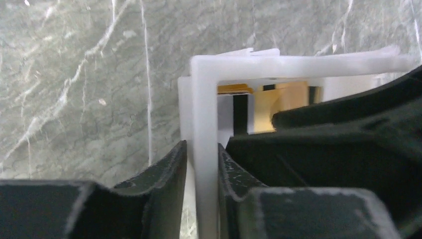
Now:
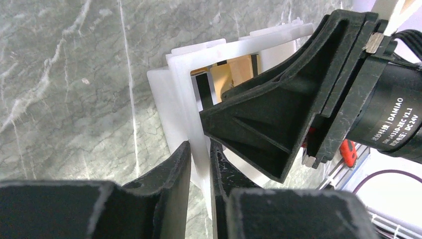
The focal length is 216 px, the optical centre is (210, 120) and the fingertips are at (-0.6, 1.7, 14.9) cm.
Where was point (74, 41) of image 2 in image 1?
[96, 61]
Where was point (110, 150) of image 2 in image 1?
[121, 177]
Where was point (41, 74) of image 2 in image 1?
[60, 94]
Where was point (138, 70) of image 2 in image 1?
[158, 93]
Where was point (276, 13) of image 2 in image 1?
[325, 34]
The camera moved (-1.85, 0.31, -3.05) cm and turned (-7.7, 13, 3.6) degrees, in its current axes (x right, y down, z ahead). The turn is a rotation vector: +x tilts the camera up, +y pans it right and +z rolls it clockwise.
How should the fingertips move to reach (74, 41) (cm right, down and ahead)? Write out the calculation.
In image 1: (96, 61)
Lens distortion: small
Corrected for the turn = (96, 61) rotated by (7.7, -13, -3.6) degrees = (9, 25)
Shift in x = 9 - 74 = -65 px
Pixels from centre = 9 - 210 = -201 px
Depth = (focal length × move right - pixels from centre × move ahead) / shift = (216 × (-1.85) - (-201) × (-3.05)) / (-65) = (-399.6 - 613.05) / (-65) = -1012.65 / (-65) = 15.6 cm
Right of the camera ≈ -10.0 cm
Down from the camera ≈ -5.8 cm
From the fingertips = (right, down, depth) - fingertips = (-10.0, -5.8, 15.6) - (-0.6, 1.7, 14.9) = (-9.4, -7.5, 0.7) cm
Would the fingertips close on that exact spot? no
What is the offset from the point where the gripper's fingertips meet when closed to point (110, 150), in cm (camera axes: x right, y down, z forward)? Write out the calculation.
In image 1: (121, 177)
Lens distortion: small
Corrected for the turn = (121, 177) rotated by (7.7, -13, -3.6) degrees = (64, 160)
Shift in x = 64 - 110 = -46 px
Pixels from centre = 64 - 210 = -146 px
Depth = (focal length × move right - pixels from centre × move ahead) / shift = (216 × (-1.85) - (-146) × (-3.05)) / (-46) = (-399.6 - 445.3) / (-46) = -844.9 / (-46) = 18.4 cm
Right of the camera = (x - centre x) × depth / focal length = (110 - 210) × 18.4 / 216 = -8.5 cm
Down from the camera = (y - centre y) × depth / focal length = (150 - 120) × 18.4 / 216 = 2.6 cm
From the fingertips = (right, down, depth) - fingertips = (-8.5, 2.6, 18.4) - (-0.6, 1.7, 14.9) = (-7.9, 0.9, 3.5) cm
Would the fingertips close on that exact spot? no
